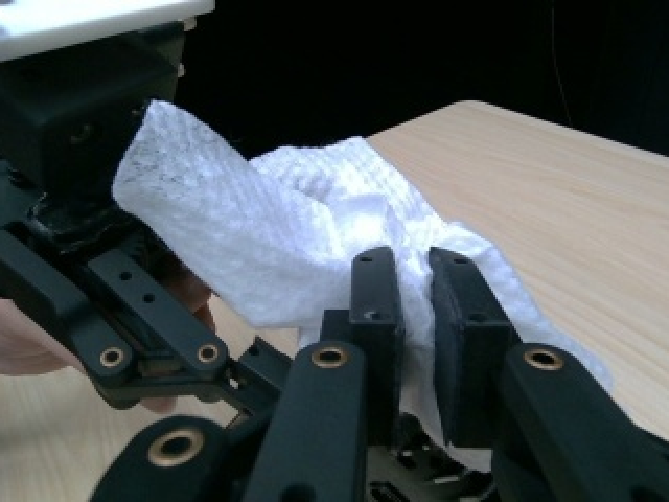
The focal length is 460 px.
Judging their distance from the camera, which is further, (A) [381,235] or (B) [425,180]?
(B) [425,180]

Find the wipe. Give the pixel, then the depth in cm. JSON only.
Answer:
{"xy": [277, 229], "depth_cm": 9.1}

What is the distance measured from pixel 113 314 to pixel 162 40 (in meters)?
0.08

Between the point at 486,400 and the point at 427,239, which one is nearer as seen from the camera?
the point at 486,400

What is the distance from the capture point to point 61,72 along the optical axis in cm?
11.5

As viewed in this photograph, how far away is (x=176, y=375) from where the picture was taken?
0.388 feet

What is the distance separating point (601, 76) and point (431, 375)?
4.873 ft

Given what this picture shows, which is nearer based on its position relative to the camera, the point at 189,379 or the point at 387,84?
the point at 189,379

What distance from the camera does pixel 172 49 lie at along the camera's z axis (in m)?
0.14

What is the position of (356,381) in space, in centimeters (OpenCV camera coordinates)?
(0.3, 1.8, 6.1)

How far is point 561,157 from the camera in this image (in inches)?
17.39

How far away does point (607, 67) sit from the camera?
4.060 feet

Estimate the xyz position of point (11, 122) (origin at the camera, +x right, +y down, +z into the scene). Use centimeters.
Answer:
(-7.7, -3.1, 11.3)

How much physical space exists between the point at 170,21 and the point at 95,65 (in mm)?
25

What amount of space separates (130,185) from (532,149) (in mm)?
461

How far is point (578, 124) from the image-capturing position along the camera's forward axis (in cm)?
136.8

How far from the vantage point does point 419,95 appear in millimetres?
1027

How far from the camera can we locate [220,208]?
85 mm
